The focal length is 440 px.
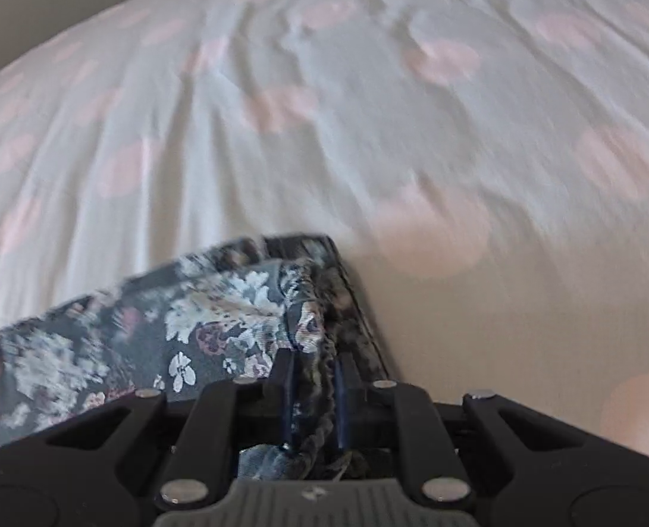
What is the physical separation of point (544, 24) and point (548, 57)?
7.1cm

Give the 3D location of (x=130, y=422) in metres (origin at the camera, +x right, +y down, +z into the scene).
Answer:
(-0.037, 0.030, 0.076)

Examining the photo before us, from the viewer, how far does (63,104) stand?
51.5cm

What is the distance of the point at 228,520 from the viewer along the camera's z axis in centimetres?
5.0

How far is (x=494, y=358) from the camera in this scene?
20.7cm

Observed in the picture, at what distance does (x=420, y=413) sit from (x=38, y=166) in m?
0.515

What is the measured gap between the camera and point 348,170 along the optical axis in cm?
30.0

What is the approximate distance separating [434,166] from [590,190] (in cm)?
10.6

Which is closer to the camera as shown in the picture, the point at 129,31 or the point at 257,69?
the point at 257,69

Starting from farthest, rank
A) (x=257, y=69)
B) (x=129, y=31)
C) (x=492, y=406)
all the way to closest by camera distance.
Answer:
(x=129, y=31) > (x=257, y=69) > (x=492, y=406)

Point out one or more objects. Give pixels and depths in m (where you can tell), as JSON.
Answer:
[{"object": "bed", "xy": [384, 106], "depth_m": 0.332}, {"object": "floral garment", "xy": [218, 320]}]

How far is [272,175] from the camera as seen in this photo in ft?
1.031

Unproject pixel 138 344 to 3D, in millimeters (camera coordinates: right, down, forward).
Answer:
(-94, 41, 211)

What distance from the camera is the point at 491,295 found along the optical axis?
0.226 metres

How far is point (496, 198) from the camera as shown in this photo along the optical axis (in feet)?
0.851

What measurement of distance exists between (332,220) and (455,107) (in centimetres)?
13.5

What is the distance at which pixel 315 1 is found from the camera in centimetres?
48.6

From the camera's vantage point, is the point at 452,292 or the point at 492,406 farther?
the point at 452,292
